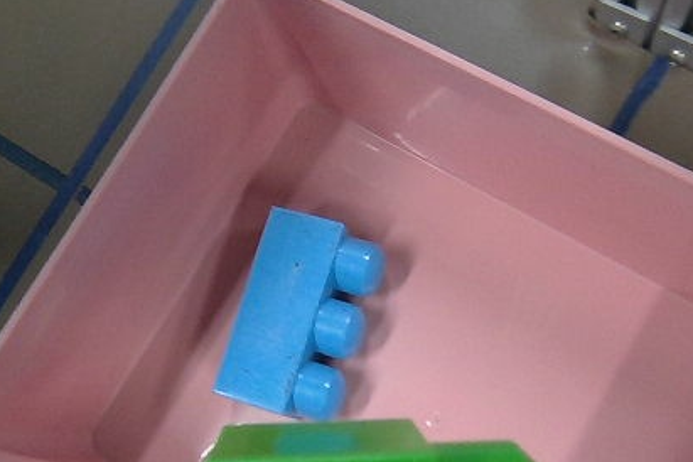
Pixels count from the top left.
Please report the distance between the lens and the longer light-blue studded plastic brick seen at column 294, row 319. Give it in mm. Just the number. 368
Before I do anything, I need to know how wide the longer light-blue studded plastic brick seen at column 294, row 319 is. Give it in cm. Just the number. 6
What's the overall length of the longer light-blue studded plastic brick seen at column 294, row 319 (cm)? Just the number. 9
